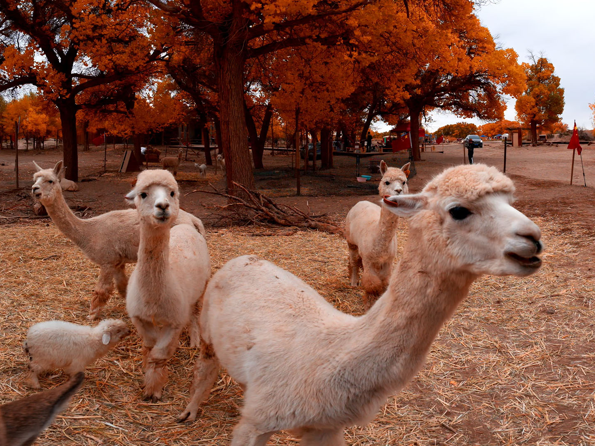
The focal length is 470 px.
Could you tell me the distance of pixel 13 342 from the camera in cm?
438

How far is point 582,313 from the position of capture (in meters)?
5.57

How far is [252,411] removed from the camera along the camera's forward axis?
2461mm

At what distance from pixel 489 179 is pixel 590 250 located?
6906 millimetres

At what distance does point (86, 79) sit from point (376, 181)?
40.7 ft

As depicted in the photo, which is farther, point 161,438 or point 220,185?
point 220,185

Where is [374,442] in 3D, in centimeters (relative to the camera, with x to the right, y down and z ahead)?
(54, 155, 335)

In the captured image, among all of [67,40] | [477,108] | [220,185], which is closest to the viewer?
[67,40]

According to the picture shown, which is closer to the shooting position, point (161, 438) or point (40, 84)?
point (161, 438)

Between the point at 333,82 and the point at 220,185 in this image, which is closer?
the point at 333,82

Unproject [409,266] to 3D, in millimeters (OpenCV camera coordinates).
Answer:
(518, 203, 2229)

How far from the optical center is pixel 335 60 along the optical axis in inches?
586

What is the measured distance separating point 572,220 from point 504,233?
385 inches

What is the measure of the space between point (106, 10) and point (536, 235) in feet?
57.9

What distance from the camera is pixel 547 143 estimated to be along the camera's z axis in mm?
41103

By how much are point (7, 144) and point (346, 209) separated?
4948 cm

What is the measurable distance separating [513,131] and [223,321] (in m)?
44.2

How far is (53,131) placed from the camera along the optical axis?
4778 centimetres

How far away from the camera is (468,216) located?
207 cm

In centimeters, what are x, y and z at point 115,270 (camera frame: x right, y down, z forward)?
(-224, 58, 558)

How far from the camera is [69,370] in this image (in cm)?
383

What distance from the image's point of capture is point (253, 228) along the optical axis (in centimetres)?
1008

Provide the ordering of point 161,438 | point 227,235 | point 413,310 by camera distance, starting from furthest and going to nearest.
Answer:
point 227,235 > point 161,438 > point 413,310
